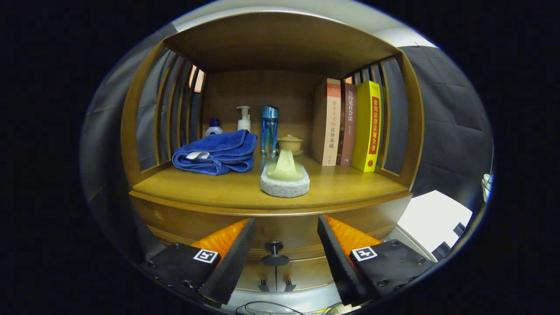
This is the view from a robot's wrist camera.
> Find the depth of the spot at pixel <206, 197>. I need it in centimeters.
roughly 17.8 centimeters
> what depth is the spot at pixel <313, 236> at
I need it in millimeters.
roughly 177 millimeters
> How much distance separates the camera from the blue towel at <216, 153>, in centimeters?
roughly 27.4 centimeters
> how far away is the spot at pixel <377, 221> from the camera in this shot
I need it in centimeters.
roughly 19.5 centimeters
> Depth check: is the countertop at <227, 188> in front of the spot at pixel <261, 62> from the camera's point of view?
yes
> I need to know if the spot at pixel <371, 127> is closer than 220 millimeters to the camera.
no
